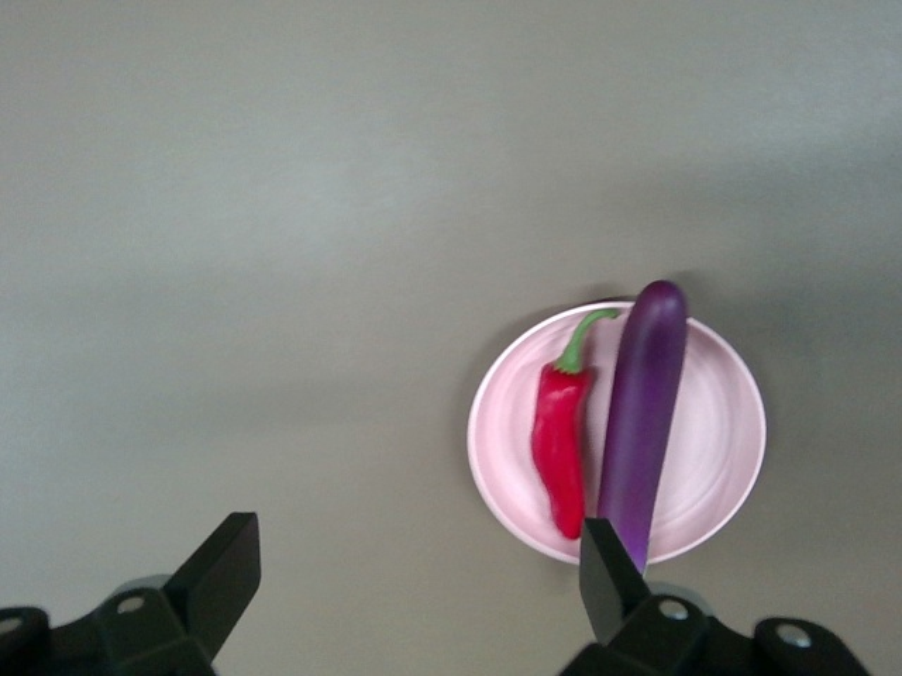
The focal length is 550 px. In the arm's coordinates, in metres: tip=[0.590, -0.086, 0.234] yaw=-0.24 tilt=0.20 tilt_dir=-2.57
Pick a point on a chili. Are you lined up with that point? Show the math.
Chili: at (561, 440)
Going straight down, the gripper lands at: (486, 353)
Gap right in the image ≈ 0.053 m
Gap up in the image ≈ -0.049 m
Image right, in the arm's axes = (cos(yaw), sin(yaw)) = (cos(-0.24), sin(-0.24)) = (0.971, -0.238)
Image up, in the arm's axes = (-sin(yaw), cos(yaw)) = (0.238, 0.971)
Move = gap right × image right + gap up × image up = 0.053 × (0.971, -0.238) + (-0.049) × (0.238, 0.971) = (0.040, -0.060) m
Target = tip + move = (0.590, -0.086) + (0.040, -0.060) = (0.630, -0.146) m
Distance to move = √(0.040² + (-0.060)²) = 0.072 m
Lined up (within 0.02 m)? 0.072 ≥ 0.02, so no
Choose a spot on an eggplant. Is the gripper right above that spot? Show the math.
Eggplant: at (641, 416)
Going straight down, the gripper lands at: (486, 353)
Gap right in the image ≈ 0.101 m
Gap up in the image ≈ -0.024 m
Image right, in the arm's axes = (cos(yaw), sin(yaw)) = (cos(-0.24), sin(-0.24)) = (0.971, -0.238)
Image up, in the arm's axes = (-sin(yaw), cos(yaw)) = (0.238, 0.971)
Move = gap right × image right + gap up × image up = 0.101 × (0.971, -0.238) + (-0.024) × (0.238, 0.971) = (0.092, -0.047) m
Target = tip + move = (0.590, -0.086) + (0.092, -0.047) = (0.682, -0.133) m
Distance to move = √(0.092² + (-0.047)²) = 0.103 m
Lined up (within 0.02 m)? 0.103 ≥ 0.02, so no
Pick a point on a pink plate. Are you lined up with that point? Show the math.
Pink plate: at (705, 437)
Going straight down, the gripper lands at: (486, 353)
Gap right in the image ≈ 0.155 m
Gap up in the image ≈ -0.056 m
Image right, in the arm's axes = (cos(yaw), sin(yaw)) = (cos(-0.24), sin(-0.24)) = (0.971, -0.238)
Image up, in the arm's axes = (-sin(yaw), cos(yaw)) = (0.238, 0.971)
Move = gap right × image right + gap up × image up = 0.155 × (0.971, -0.238) + (-0.056) × (0.238, 0.971) = (0.137, -0.091) m
Target = tip + move = (0.590, -0.086) + (0.137, -0.091) = (0.727, -0.177) m
Distance to move = √(0.137² + (-0.091)²) = 0.164 m
Lined up (within 0.02 m)? 0.164 ≥ 0.02, so no
